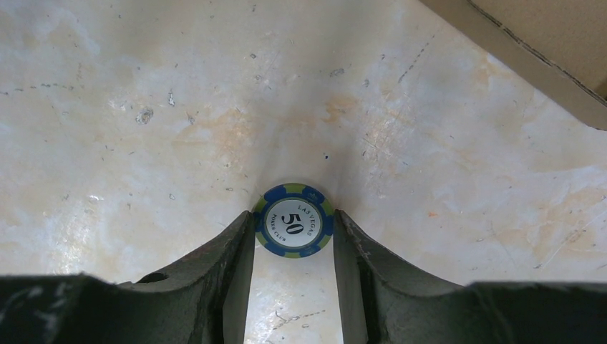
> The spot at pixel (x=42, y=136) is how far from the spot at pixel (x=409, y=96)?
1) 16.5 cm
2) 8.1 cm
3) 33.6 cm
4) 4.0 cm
1
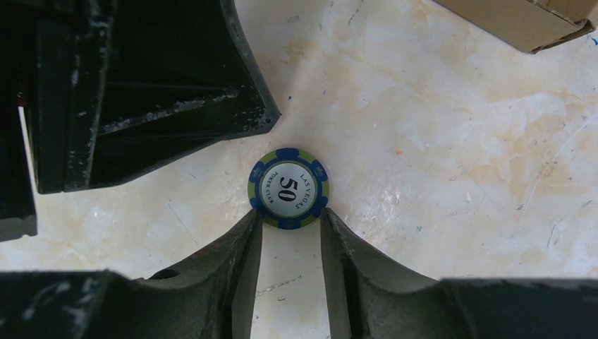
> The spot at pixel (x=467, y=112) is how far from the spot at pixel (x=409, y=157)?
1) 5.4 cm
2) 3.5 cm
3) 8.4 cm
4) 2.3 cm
2
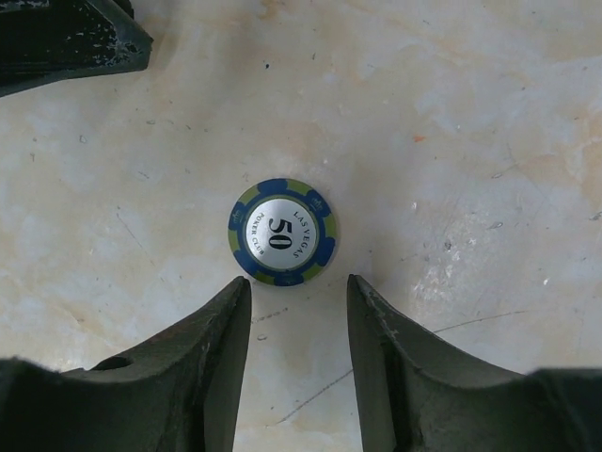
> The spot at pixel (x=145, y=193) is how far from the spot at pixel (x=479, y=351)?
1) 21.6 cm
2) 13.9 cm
2
